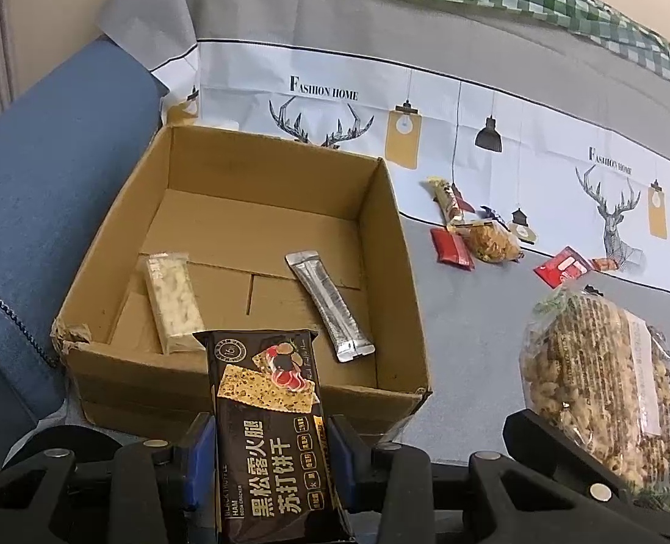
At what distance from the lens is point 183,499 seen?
0.086 meters

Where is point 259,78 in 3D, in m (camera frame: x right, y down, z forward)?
(-0.121, -0.336, 0.725)

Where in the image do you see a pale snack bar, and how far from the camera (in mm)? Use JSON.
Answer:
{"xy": [172, 301], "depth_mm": 406}

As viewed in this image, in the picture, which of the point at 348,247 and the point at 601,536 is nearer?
the point at 601,536

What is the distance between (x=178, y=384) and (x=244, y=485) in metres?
0.195

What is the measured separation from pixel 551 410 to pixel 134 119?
583mm

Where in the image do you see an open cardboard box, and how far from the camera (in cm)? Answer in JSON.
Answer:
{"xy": [397, 249], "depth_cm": 45.4}

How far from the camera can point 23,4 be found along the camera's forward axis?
73.5cm

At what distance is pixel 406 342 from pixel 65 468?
32.9 cm

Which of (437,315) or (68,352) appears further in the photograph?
(437,315)

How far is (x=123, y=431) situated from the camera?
1.164 ft

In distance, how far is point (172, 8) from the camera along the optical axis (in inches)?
24.46

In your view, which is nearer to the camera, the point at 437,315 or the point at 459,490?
the point at 459,490

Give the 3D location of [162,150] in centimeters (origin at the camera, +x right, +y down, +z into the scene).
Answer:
(-20.2, -14.9, 50.3)

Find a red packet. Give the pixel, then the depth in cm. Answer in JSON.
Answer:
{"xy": [565, 268], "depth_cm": 70.9}

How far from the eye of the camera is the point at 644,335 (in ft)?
0.506

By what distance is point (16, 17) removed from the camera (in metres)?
0.751

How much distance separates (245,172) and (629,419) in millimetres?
517

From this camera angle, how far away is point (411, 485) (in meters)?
0.081

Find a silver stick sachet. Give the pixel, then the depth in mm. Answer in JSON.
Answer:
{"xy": [328, 307], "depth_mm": 470}

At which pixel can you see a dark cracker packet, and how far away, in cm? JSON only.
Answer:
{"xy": [272, 426], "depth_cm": 14.1}

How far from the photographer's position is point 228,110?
74.1 centimetres

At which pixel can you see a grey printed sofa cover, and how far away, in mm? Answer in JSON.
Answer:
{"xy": [482, 322], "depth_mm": 571}
